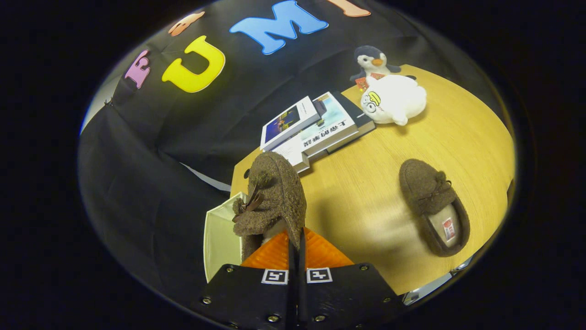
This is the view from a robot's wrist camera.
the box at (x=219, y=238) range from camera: 356 millimetres.
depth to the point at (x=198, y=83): 472 millimetres.
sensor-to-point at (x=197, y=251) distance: 606 millimetres.
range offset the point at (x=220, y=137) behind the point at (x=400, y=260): 561 millimetres.
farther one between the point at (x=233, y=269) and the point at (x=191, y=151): The point at (x=191, y=151).
